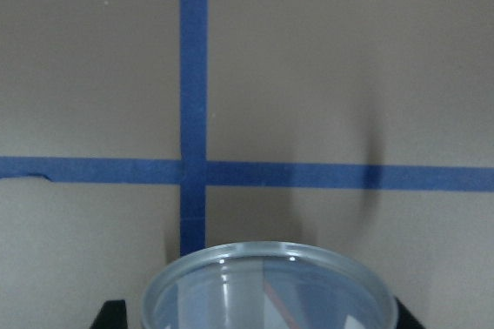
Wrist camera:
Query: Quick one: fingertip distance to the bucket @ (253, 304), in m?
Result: 0.003 metres
